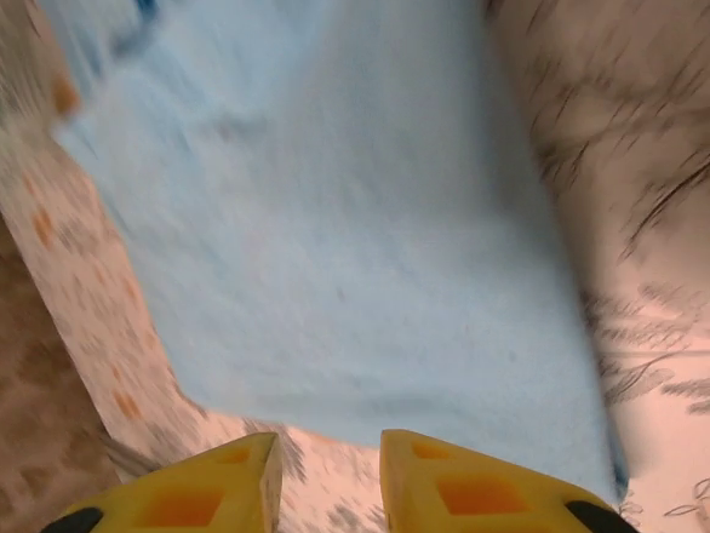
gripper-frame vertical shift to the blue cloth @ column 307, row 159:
up 38 millimetres
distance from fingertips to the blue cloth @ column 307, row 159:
100 millimetres
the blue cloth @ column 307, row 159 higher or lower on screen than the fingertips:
higher
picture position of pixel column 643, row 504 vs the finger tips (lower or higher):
lower
